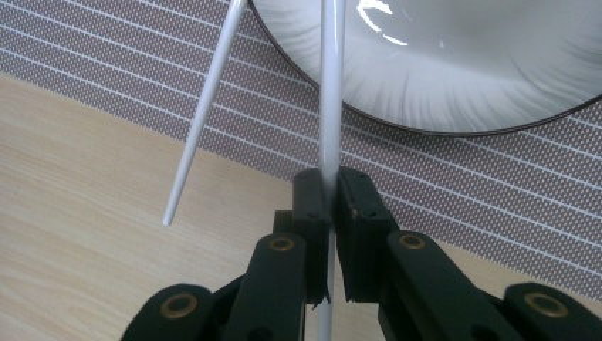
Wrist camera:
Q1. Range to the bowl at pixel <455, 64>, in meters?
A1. 0.140 meters.

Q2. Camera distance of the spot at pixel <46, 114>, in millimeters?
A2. 180 millimeters.

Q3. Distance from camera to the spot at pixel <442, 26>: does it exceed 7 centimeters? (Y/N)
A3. Y.

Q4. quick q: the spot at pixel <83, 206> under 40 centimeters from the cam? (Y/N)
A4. Y.

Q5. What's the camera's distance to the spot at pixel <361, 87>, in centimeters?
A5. 13.4 centimeters.

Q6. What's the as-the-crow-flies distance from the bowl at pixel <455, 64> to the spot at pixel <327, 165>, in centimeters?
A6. 9.0 centimeters.

